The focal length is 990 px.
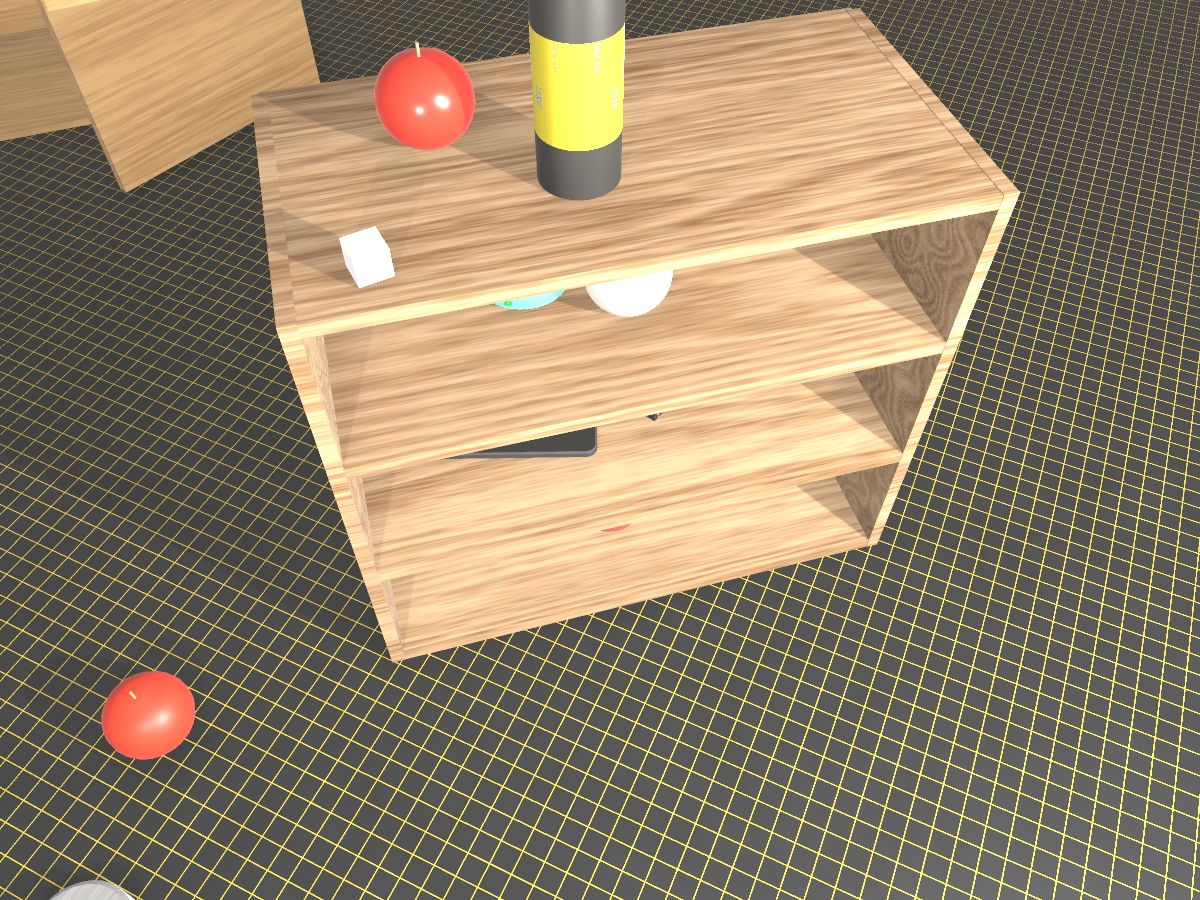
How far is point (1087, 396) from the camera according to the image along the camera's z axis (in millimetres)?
1179

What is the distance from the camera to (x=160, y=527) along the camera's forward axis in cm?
105.6

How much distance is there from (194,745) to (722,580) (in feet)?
1.726

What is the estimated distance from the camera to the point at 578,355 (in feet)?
2.614

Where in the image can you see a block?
[367, 257]

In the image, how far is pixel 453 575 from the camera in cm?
100.7

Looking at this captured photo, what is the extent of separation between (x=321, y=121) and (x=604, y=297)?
0.251 metres

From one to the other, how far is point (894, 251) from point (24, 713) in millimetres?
898

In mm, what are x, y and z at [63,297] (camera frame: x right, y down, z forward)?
(-691, -196, 1277)

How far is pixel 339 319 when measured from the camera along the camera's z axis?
616mm

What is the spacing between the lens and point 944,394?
118.0 centimetres

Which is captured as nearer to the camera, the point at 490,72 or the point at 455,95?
the point at 455,95

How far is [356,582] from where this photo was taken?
3.331ft

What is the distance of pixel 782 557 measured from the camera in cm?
102.2

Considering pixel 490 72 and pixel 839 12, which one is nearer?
pixel 490 72

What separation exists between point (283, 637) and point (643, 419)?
41.4 cm

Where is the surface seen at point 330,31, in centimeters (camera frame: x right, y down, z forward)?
(-45.9, -71.3, 169.0)

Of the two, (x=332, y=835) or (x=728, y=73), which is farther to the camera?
(x=332, y=835)
